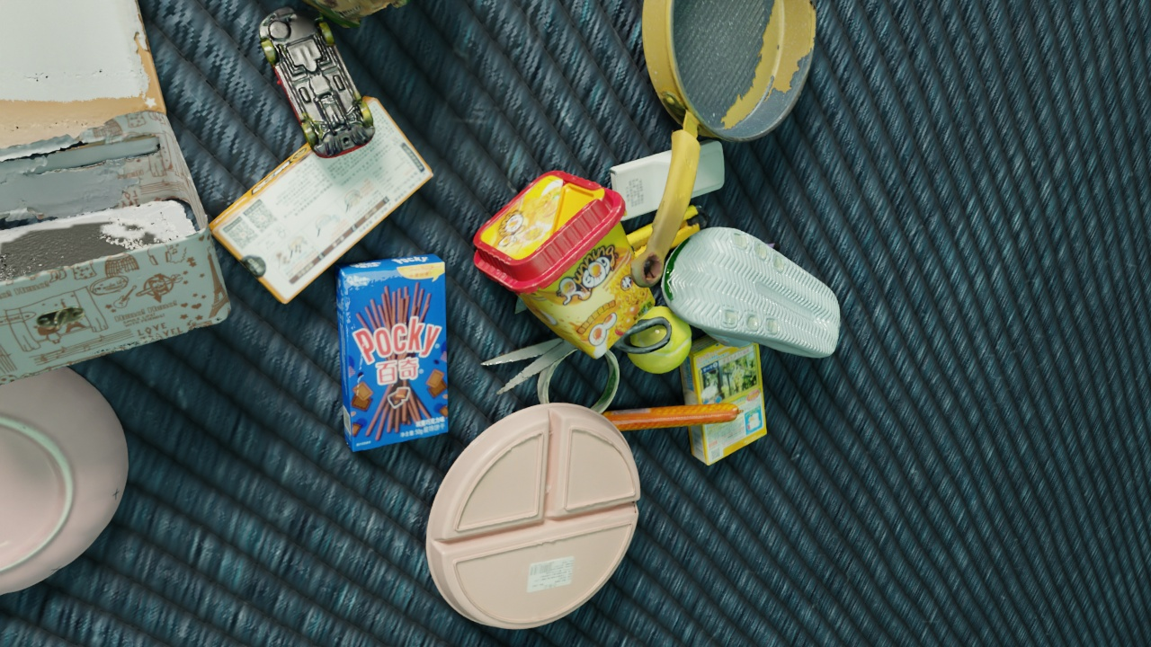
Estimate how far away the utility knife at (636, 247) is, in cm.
77.4
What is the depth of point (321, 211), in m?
0.603
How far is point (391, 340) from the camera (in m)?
0.669
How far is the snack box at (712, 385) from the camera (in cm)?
89.1
